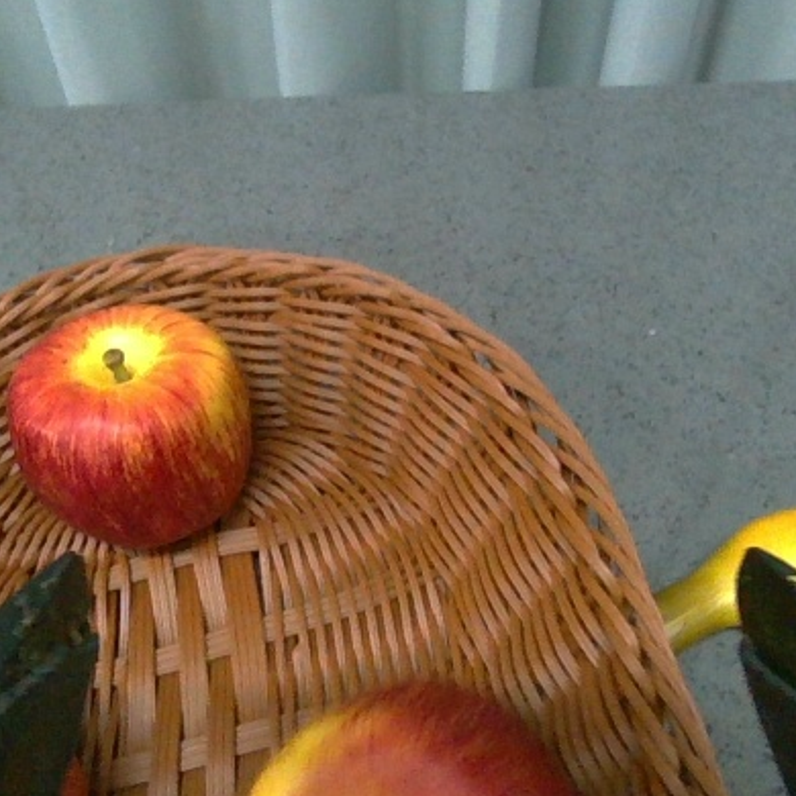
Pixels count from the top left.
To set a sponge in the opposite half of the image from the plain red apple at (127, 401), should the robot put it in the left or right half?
Right.

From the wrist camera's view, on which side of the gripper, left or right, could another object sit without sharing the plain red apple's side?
Right.

